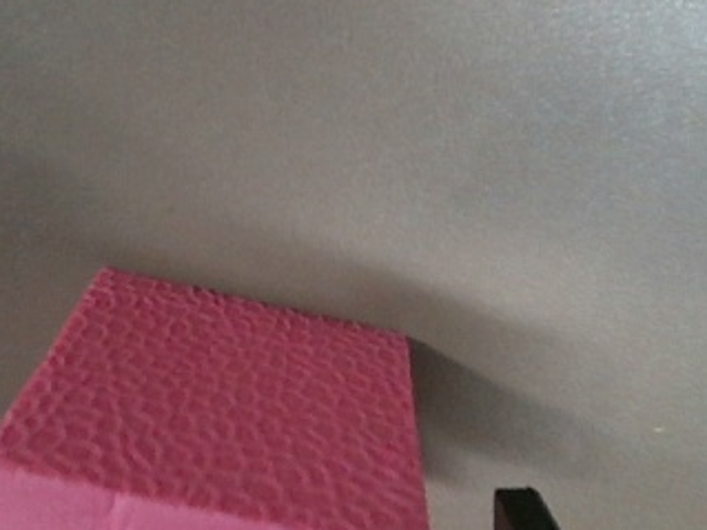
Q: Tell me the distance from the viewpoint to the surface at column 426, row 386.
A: 170mm
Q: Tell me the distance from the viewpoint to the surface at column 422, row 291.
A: 161mm
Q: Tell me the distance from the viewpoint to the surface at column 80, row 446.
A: 114mm
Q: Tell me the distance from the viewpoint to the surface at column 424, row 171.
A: 151mm
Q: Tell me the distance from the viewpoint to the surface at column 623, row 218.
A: 155mm
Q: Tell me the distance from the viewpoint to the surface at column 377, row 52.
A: 142mm
